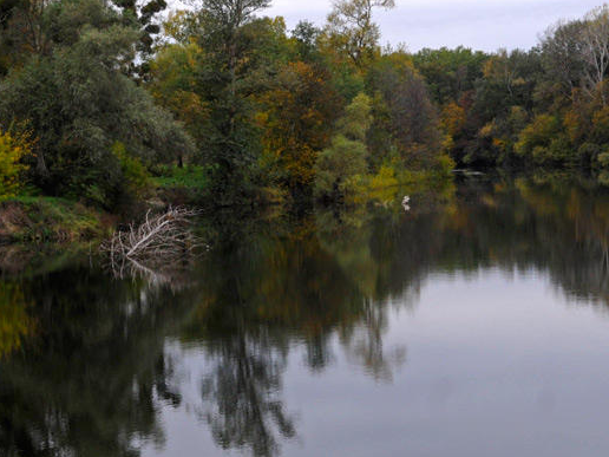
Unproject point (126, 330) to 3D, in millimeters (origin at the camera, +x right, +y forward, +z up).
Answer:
(-3501, 18578, -2002)

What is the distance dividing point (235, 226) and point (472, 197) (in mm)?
19664

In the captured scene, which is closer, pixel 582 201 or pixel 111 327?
pixel 111 327

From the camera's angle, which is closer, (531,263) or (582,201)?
(531,263)

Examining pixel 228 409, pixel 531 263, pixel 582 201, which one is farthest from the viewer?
pixel 582 201

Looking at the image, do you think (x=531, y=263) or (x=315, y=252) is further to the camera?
(x=315, y=252)

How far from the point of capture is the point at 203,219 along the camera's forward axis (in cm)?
4579

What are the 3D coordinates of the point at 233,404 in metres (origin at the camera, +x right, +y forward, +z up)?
(-1.00, 13.19, -2.47)

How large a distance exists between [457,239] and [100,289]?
14.7m

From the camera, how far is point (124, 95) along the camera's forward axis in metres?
40.2

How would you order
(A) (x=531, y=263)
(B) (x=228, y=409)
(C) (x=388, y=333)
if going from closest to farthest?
(B) (x=228, y=409)
(C) (x=388, y=333)
(A) (x=531, y=263)

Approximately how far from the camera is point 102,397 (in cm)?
1368

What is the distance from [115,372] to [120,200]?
2746 cm

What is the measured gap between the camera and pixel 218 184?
51.0 meters

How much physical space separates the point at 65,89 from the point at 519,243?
19.7 m

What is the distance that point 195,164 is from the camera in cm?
5649

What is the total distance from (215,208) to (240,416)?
38947 millimetres

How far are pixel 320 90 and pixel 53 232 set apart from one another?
24136mm

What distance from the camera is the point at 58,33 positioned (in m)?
46.0

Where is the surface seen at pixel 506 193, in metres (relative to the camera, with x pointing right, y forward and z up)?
(12.89, 59.39, 2.25)

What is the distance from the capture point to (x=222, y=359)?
15.8 m

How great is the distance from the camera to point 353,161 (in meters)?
55.5

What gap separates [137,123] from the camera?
40.6 meters
